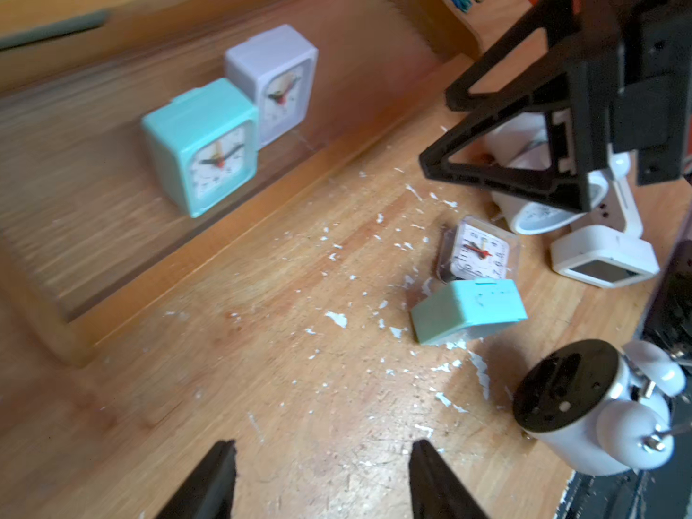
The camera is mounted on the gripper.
> For the shortest reach from an image edge to the teal square clock at [201, 131], should the arm enter from the left or right edge?
a. right b. left
b. left
> Is it false that the teal square clock at [201, 131] sits right of the photo's centre?
a. yes b. no
a. yes
